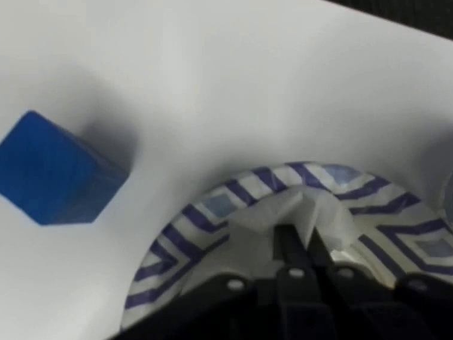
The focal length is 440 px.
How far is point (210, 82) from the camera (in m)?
0.219
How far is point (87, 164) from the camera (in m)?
0.153
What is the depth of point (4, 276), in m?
0.217
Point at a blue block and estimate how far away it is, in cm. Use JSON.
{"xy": [44, 170], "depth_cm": 15.2}
